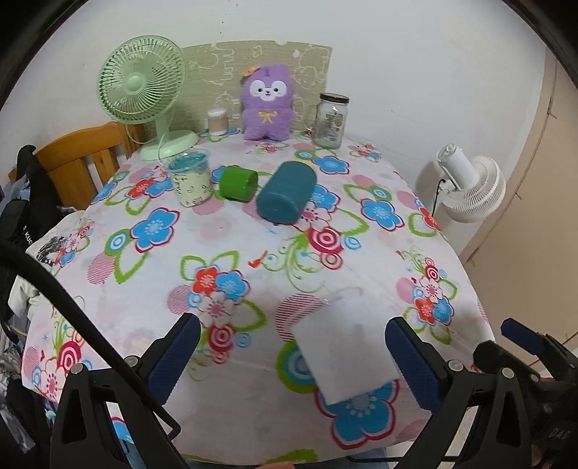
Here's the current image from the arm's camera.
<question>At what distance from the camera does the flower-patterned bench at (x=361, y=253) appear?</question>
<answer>Roughly 28.9 cm.</answer>
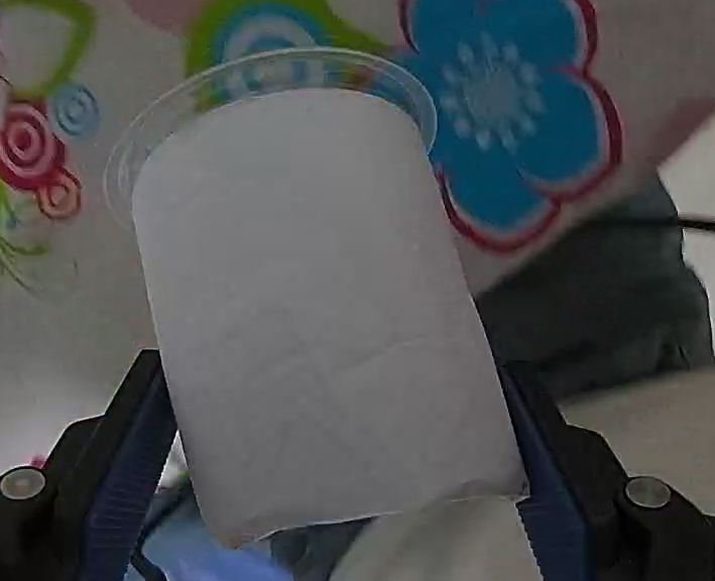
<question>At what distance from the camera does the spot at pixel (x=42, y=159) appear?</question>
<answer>Roughly 17.6 cm.</answer>
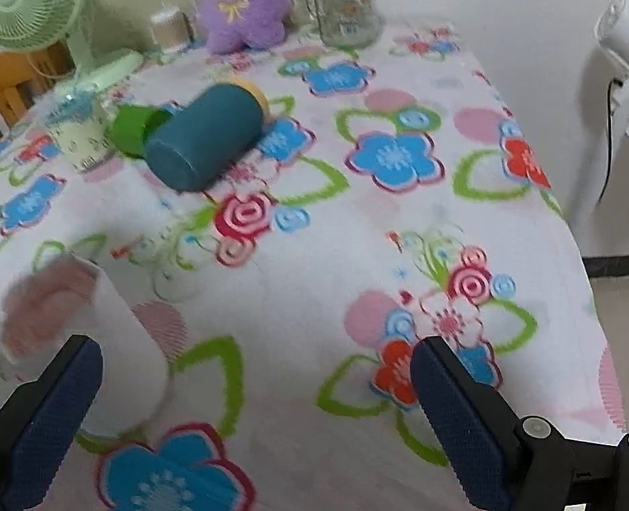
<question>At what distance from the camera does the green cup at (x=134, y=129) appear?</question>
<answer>Roughly 34.5 cm.</answer>
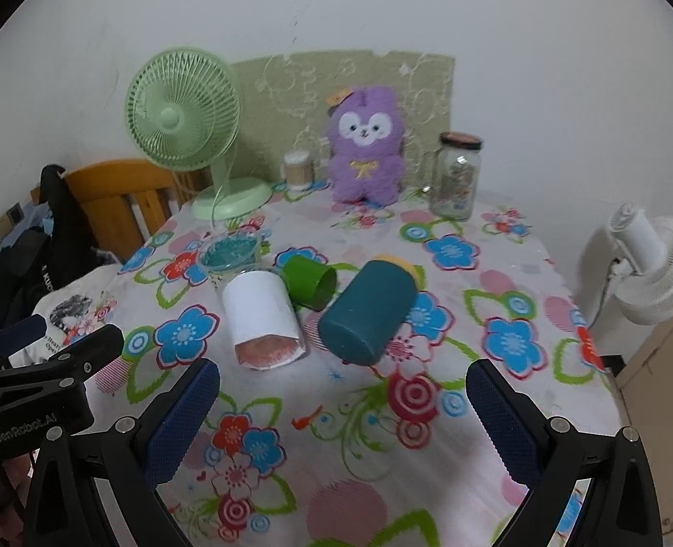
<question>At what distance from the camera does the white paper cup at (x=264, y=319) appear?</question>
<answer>Roughly 23.6 cm.</answer>
